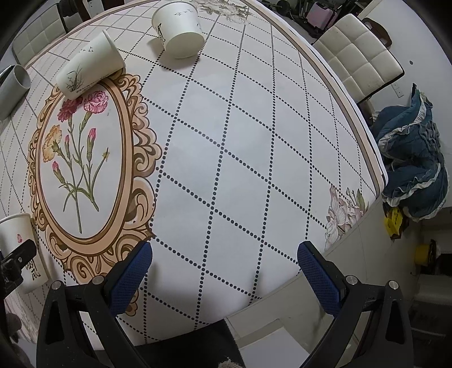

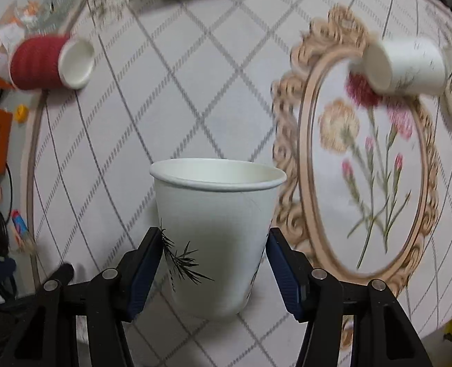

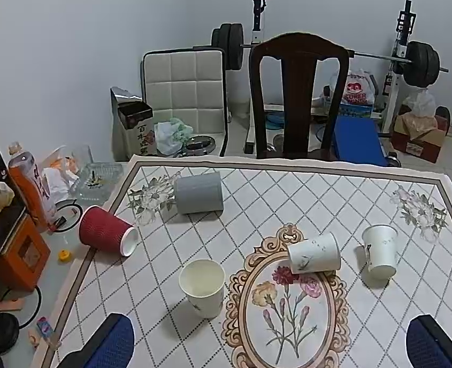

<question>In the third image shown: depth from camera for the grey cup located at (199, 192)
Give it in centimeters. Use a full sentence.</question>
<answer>The depth of the grey cup located at (199, 192) is 70.3 centimetres.</answer>
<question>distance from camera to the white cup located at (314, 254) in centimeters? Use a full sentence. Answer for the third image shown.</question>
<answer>The distance between the camera and the white cup located at (314, 254) comes out to 56.3 centimetres.</answer>
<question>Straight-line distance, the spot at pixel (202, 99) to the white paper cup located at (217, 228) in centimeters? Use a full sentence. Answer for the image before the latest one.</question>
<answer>The spot at pixel (202, 99) and the white paper cup located at (217, 228) sit about 14.3 centimetres from each other.</answer>
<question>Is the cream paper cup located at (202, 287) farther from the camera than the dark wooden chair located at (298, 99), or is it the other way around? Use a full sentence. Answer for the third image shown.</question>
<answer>Of the cream paper cup located at (202, 287) and the dark wooden chair located at (298, 99), the more remote from the camera is the dark wooden chair.</answer>
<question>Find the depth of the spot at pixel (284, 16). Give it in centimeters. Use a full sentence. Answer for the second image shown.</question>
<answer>The camera sees the spot at pixel (284, 16) at a depth of 18.6 centimetres.</answer>
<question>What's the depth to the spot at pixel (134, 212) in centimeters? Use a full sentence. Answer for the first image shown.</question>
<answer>The spot at pixel (134, 212) is at a depth of 15.9 centimetres.</answer>
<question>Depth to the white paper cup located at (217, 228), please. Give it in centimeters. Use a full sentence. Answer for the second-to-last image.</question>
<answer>The white paper cup located at (217, 228) is at a depth of 8.5 centimetres.</answer>
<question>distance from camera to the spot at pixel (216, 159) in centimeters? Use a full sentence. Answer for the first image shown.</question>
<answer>The spot at pixel (216, 159) is at a depth of 18.1 centimetres.</answer>
